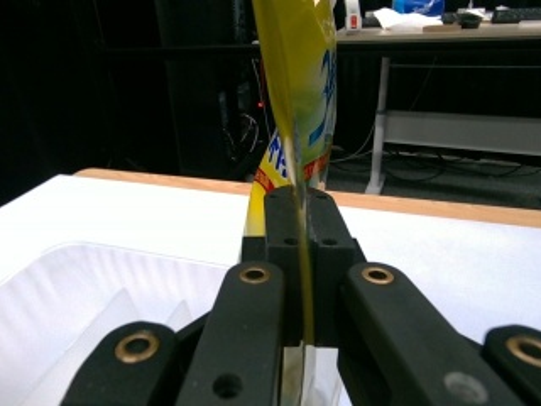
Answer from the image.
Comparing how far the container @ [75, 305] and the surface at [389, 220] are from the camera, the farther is the surface at [389, 220].
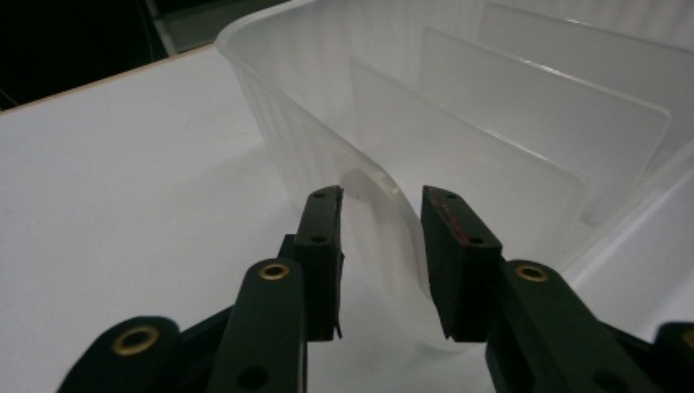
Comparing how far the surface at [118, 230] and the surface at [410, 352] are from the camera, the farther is the surface at [118, 230].
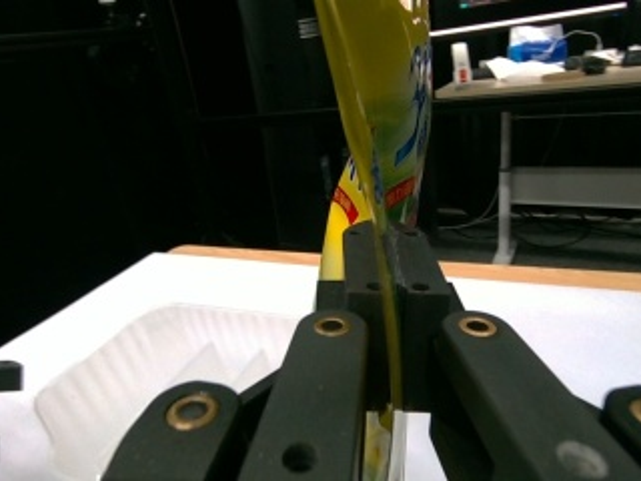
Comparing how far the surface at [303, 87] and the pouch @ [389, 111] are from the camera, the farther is the surface at [303, 87].
